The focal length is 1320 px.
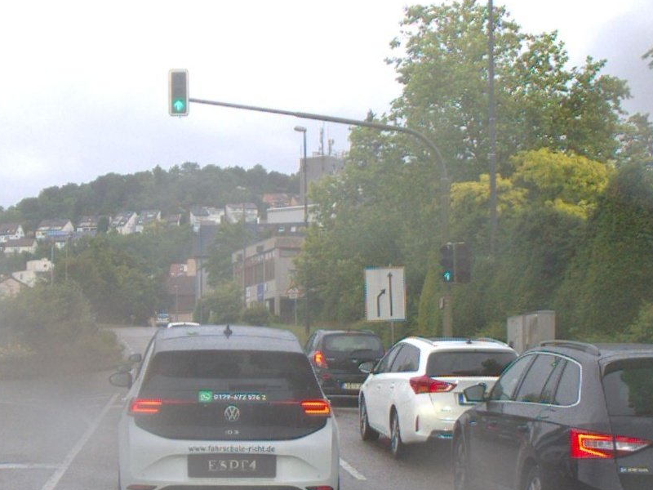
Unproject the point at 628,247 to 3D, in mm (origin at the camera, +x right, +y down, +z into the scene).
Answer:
(5882, 60, 26434)

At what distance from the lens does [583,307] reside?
27277mm

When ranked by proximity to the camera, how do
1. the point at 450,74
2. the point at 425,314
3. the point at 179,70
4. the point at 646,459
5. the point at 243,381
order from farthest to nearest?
the point at 450,74, the point at 425,314, the point at 179,70, the point at 243,381, the point at 646,459

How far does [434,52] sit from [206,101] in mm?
26999

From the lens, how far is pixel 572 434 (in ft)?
28.6

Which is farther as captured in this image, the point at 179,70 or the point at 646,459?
the point at 179,70

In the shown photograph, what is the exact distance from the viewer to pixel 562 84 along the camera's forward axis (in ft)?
194

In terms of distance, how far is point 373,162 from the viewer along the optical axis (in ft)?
197

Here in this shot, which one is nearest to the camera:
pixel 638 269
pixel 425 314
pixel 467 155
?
pixel 638 269

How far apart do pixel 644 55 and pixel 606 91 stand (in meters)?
43.8

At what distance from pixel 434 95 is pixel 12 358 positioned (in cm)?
2510

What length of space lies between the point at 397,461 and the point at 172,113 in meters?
15.2

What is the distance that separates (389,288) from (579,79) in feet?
69.7

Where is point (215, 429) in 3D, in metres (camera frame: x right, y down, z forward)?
(-0.81, 1.29, 9.60)

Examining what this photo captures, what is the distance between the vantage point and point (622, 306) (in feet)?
85.9

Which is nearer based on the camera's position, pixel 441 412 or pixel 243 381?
pixel 243 381

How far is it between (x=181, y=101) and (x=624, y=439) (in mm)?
21832

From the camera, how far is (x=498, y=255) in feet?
107

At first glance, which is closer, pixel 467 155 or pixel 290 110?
pixel 290 110

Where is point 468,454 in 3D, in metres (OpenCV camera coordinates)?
(1.30, 1.83, 12.13)

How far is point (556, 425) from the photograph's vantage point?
848cm

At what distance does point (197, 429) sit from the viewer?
31.5 feet

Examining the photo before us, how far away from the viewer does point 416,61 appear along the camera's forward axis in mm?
59826
